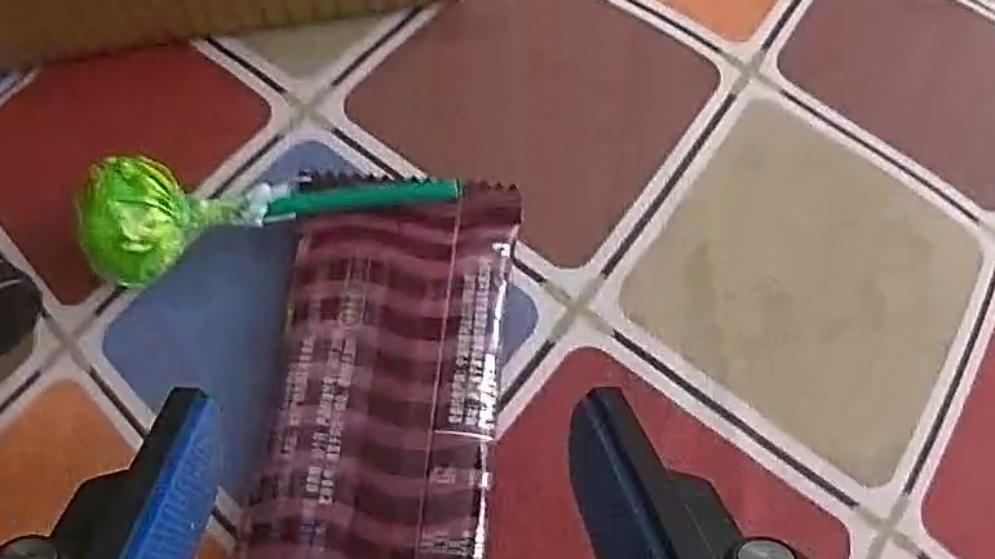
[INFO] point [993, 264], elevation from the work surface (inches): 0
